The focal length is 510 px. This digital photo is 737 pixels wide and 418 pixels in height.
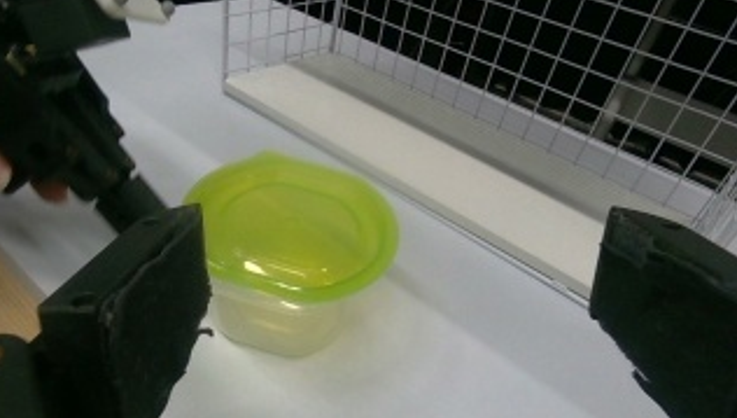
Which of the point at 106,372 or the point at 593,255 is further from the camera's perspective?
the point at 593,255

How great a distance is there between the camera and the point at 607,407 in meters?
0.269

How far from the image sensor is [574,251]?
351mm

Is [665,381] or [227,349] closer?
[665,381]

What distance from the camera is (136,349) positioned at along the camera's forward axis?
67mm

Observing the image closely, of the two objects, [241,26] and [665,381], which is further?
[241,26]

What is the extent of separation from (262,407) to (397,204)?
0.191 m

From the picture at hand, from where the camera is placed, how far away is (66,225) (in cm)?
29.6

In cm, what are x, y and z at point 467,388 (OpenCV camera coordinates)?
(5.1, 9.2, 26.1)

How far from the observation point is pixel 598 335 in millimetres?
311

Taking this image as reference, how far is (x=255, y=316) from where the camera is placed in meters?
0.245

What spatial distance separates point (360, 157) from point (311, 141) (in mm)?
50

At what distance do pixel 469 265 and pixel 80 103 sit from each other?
0.247 metres

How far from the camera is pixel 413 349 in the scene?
0.274 metres

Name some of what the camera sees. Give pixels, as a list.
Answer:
- container (292,260)

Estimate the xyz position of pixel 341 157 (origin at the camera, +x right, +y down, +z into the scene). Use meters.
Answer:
(-0.022, -0.041, 0.410)

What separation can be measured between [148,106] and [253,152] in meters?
0.109

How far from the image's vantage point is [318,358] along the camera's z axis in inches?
10.13
